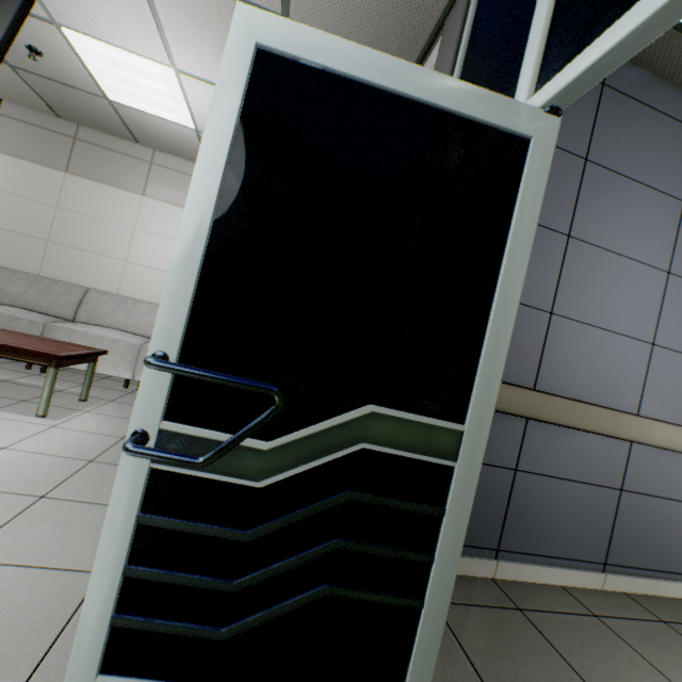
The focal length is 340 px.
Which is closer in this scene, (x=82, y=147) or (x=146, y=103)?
(x=146, y=103)

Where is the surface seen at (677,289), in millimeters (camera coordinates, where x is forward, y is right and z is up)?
(2277, 2245, 345)

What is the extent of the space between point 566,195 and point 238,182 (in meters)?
2.05

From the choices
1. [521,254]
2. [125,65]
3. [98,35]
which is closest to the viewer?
[521,254]

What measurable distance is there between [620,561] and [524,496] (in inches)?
35.1

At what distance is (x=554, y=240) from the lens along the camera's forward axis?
81.5 inches

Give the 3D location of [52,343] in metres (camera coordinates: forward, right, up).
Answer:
(3.15, -2.66, -0.02)

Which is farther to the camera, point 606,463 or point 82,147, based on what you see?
point 82,147

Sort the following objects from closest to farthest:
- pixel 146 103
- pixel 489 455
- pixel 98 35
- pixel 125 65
pixel 489 455
pixel 98 35
pixel 125 65
pixel 146 103

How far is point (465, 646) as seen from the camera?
4.77 ft

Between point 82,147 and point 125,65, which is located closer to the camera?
point 125,65

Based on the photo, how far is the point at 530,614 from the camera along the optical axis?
1.77 m

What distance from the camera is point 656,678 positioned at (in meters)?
1.54

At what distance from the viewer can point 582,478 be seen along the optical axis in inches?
85.1

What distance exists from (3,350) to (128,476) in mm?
2760

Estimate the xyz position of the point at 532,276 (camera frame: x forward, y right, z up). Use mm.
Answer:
(2047, 1148, 387)

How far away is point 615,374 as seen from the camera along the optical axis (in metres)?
2.19

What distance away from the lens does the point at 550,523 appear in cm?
212

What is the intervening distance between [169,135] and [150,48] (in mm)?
1560

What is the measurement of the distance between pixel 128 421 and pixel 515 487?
320 cm

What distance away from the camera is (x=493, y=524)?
204 cm

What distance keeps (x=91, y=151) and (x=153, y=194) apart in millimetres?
967

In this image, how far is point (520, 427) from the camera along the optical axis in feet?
6.75
